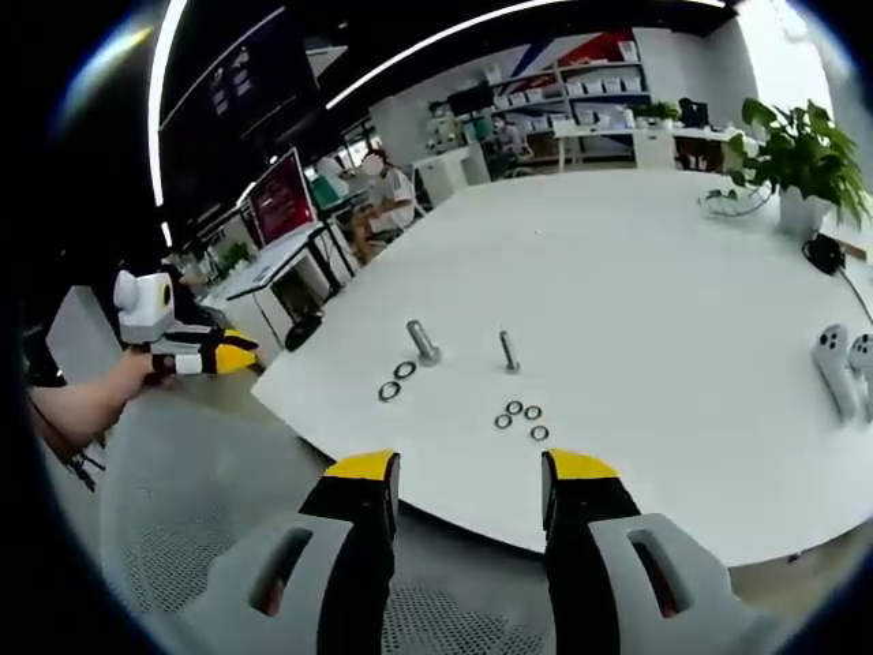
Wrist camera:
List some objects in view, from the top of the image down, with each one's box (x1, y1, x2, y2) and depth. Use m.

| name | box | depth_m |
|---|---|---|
| white desk | [554, 120, 733, 173] | 1.909 |
| white desk | [413, 143, 491, 207] | 3.322 |
| white desk | [252, 171, 873, 566] | 0.366 |
| white desk | [202, 222, 359, 366] | 1.817 |
| metal bolt | [406, 319, 442, 367] | 0.397 |
| metal washer | [393, 360, 417, 381] | 0.415 |
| metal washer | [378, 381, 401, 403] | 0.393 |

